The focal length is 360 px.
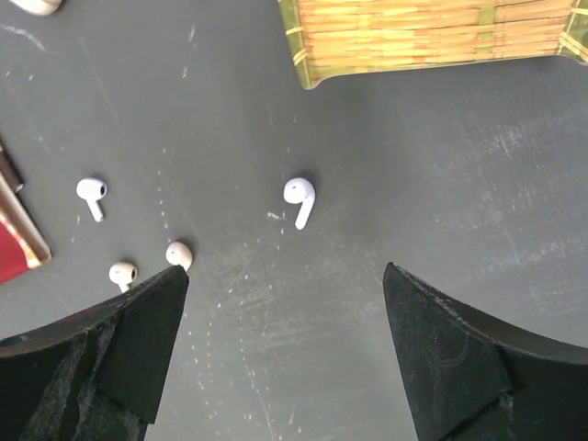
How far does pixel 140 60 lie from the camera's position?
230mm

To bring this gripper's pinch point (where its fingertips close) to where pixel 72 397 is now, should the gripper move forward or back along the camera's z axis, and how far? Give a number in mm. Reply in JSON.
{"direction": "back", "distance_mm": 79}

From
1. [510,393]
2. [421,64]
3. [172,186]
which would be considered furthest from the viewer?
[172,186]

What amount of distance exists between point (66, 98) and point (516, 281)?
0.315m

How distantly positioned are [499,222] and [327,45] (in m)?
0.131

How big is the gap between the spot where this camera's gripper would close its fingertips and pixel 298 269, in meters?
0.088

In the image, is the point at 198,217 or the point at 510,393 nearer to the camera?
the point at 510,393

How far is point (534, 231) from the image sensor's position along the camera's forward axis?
0.632ft

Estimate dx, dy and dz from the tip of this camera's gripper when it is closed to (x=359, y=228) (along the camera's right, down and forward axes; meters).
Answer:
(0.043, -0.017, 0.069)

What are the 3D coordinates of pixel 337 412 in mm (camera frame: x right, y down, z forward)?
(31, 135, 255)

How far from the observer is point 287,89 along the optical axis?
8.25 inches

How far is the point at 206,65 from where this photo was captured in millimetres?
219

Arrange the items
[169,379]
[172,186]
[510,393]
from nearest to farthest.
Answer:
[510,393] < [172,186] < [169,379]

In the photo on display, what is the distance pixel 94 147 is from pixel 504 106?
261 mm

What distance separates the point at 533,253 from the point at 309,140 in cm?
14.0

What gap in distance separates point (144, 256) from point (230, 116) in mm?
124

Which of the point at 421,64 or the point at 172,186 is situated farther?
the point at 172,186

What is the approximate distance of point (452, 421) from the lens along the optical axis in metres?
0.087

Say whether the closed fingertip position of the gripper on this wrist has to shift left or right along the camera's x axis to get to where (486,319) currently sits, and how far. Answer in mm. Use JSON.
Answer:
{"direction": "right", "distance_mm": 53}

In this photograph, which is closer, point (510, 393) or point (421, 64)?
point (510, 393)

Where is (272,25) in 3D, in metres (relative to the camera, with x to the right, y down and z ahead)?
(-0.012, -0.112, 0.203)

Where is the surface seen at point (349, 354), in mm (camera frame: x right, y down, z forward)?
(37, 88, 241)

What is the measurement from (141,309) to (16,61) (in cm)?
25.9

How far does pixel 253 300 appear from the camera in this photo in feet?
0.824

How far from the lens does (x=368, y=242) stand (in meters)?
0.219

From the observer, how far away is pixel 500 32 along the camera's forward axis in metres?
0.154

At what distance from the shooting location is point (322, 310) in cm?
23.8
